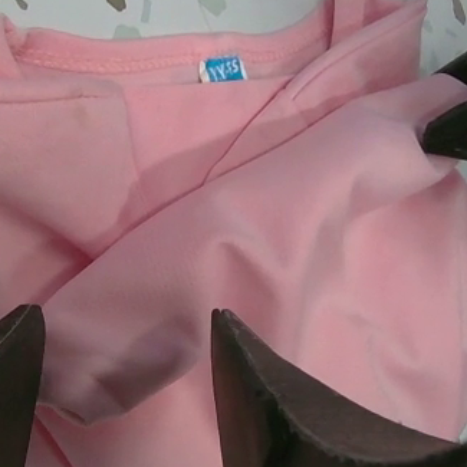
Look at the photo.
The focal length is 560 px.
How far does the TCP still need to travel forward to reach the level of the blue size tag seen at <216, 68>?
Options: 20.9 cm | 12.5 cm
12.5 cm
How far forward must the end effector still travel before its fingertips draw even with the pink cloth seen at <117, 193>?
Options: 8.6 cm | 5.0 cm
5.0 cm
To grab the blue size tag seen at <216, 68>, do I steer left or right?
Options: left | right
right
